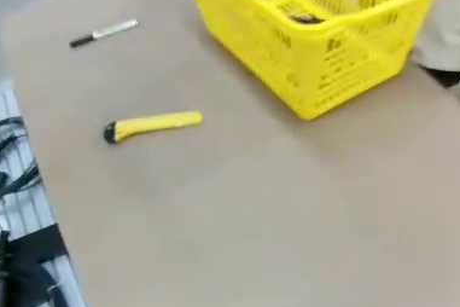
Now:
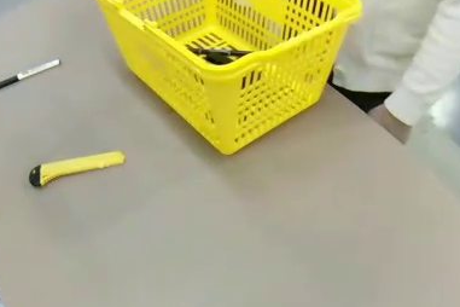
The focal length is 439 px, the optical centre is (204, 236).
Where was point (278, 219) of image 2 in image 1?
[356, 188]
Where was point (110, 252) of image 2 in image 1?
[184, 210]
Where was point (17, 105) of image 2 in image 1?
[91, 64]
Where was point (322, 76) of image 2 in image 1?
[405, 48]
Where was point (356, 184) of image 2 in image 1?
[435, 159]
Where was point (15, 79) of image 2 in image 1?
[90, 37]
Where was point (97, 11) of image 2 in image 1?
out of view
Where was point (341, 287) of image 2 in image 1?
[416, 262]
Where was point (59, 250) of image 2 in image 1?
[132, 207]
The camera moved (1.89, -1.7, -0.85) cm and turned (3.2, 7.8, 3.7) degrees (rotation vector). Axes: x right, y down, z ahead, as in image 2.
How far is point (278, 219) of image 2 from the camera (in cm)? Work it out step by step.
Match in image 1: (356, 188)
Lens distortion: too large to triangulate
Depth by eye ≈ 55.8 cm
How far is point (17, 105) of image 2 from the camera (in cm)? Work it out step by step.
Match in image 1: (91, 64)
Lens distortion: too large to triangulate
Depth by eye ≈ 71.5 cm
